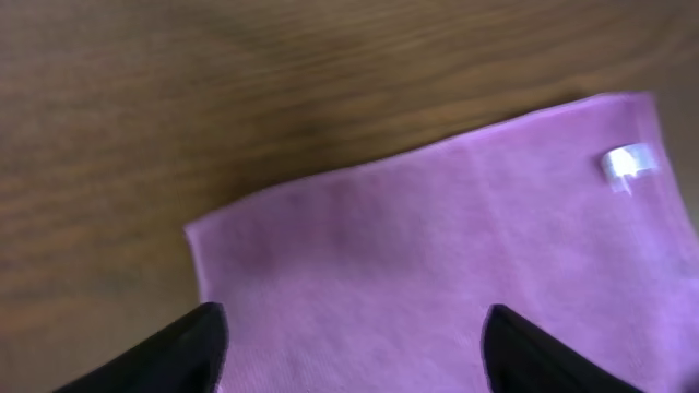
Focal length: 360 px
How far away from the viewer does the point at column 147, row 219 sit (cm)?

17.9

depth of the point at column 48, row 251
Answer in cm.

16.7

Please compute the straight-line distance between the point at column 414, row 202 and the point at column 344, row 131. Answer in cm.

6.0

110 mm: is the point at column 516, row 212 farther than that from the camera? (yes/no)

yes

